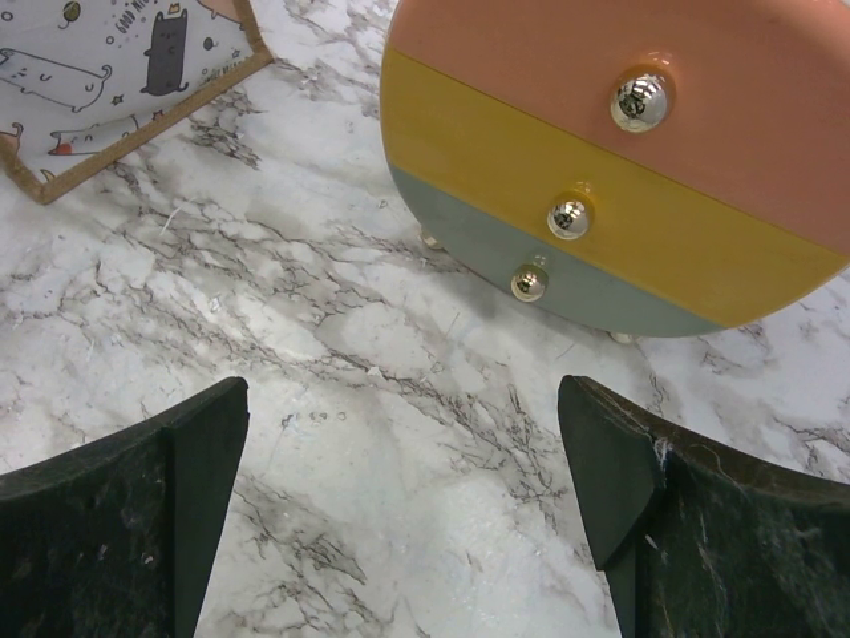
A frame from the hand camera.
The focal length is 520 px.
**Question:** how much do we shift the wrist sideways to center the fingers on the canvas bag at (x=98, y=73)
Measure in cm. Leave out the unit. Count right as positive.
**Answer:** -21.3

**Question:** Determine the axial distance between the fingertips and the canvas bag. Measure in cm. Leave out the unit.
**Answer:** 27.7

